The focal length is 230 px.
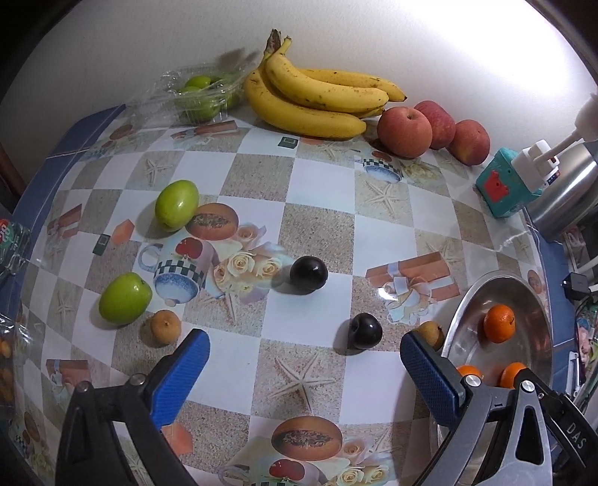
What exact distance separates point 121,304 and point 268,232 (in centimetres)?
14.0

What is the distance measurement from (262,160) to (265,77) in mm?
128

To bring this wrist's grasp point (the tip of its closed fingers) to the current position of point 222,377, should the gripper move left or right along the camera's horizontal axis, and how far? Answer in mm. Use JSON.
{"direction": "left", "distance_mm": 60}

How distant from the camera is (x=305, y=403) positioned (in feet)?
0.487

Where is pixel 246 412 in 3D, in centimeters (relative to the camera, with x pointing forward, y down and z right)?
(14.1, 11.1, -4.2)

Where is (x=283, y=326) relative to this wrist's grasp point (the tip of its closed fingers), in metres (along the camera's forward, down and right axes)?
(0.040, 0.013, -0.015)

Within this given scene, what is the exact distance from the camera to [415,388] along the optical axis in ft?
0.517

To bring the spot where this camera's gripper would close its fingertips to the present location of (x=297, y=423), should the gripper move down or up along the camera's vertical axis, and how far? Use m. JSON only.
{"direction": "down", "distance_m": 0.084}

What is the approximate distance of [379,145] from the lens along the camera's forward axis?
26.9cm

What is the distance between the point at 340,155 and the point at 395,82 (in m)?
0.203

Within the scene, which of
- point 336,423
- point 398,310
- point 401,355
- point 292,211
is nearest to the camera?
point 401,355

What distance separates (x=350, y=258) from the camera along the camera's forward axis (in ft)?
0.648

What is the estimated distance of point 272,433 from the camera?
0.447 ft

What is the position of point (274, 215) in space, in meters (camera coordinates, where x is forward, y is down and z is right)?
(0.206, -0.043, -0.026)

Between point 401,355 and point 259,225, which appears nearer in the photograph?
point 401,355

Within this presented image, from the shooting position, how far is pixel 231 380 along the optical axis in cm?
15.0

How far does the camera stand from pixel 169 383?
67 mm

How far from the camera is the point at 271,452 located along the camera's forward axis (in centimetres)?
12.9

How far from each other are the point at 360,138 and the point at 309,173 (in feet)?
0.370

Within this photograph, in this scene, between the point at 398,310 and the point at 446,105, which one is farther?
the point at 446,105

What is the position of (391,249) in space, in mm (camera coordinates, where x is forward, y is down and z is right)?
(205, -13, 83)

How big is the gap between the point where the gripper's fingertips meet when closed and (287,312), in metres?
0.046

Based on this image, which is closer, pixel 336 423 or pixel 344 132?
pixel 336 423

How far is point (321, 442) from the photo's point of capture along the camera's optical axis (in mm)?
136

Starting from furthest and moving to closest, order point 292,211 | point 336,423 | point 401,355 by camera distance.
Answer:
point 292,211 > point 336,423 > point 401,355

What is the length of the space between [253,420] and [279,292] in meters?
0.104

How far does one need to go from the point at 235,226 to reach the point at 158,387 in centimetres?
15.9
